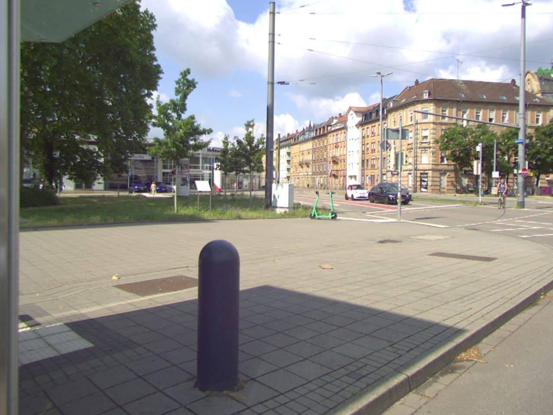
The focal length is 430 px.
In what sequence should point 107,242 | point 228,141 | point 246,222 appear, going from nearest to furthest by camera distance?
point 107,242, point 246,222, point 228,141

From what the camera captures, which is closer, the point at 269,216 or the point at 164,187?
the point at 269,216

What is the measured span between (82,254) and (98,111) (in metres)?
19.5

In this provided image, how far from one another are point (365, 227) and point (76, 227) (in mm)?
9625

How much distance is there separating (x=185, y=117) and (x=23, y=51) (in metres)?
16.0

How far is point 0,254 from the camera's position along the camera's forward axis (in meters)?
7.87

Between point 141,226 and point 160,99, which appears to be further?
point 160,99

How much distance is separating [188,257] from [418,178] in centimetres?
7167

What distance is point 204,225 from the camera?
13.6 m

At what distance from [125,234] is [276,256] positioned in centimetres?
431

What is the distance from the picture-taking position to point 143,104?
32818mm

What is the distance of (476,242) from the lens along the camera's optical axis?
12.1 meters

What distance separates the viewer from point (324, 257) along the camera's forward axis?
9.05 metres

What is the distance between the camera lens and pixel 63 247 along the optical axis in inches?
346

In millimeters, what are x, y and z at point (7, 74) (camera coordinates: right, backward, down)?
(-1200, -1823, -568)

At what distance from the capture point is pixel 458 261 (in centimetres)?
874

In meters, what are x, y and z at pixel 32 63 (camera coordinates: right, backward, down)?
(-1.06, -1.79, -0.60)

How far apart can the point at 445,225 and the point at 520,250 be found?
8023mm

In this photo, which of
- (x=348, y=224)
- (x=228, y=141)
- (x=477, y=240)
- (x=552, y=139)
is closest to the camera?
(x=477, y=240)

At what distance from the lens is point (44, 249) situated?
858 centimetres

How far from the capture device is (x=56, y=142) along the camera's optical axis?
3602 cm

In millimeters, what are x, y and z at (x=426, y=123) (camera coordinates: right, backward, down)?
(25044, -74040, -13664)

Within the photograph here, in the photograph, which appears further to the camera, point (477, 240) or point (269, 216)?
point (269, 216)
